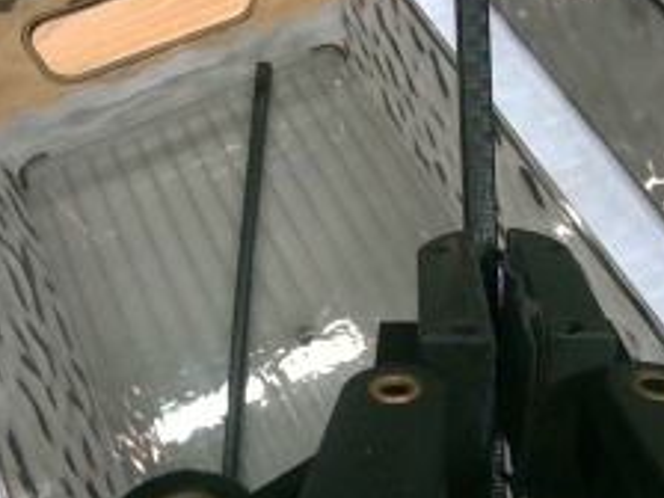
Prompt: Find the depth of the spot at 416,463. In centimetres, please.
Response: Around 5.9 centimetres.

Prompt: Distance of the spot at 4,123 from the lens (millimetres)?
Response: Around 272 millimetres.

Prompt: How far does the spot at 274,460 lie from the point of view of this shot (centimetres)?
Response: Around 22.1 centimetres.

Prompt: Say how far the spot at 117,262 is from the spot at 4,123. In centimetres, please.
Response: Around 7.0 centimetres.

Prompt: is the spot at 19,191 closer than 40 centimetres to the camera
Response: Yes.

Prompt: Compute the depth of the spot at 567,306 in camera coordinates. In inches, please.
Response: Around 3.1 inches.

